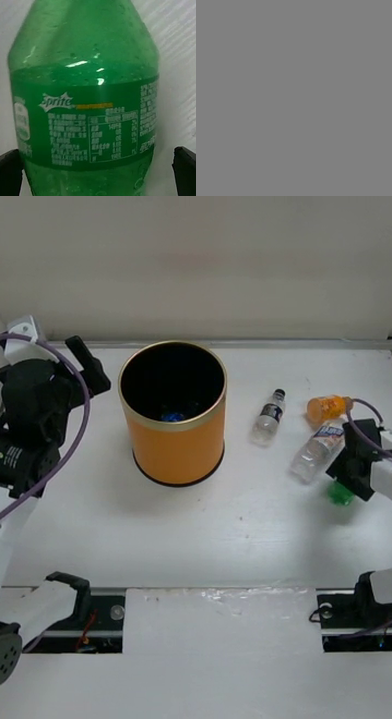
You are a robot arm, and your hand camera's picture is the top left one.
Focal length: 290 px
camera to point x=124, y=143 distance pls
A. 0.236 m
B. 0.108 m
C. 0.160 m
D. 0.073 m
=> B. 0.108 m
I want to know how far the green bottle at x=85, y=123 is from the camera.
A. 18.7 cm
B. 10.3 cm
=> B. 10.3 cm
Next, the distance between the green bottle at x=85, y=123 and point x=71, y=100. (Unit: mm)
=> 9 mm
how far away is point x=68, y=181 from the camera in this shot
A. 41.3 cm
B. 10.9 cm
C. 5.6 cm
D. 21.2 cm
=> B. 10.9 cm
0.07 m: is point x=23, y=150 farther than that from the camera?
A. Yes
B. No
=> A. Yes
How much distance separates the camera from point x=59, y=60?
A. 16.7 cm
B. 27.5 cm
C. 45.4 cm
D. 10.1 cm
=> D. 10.1 cm
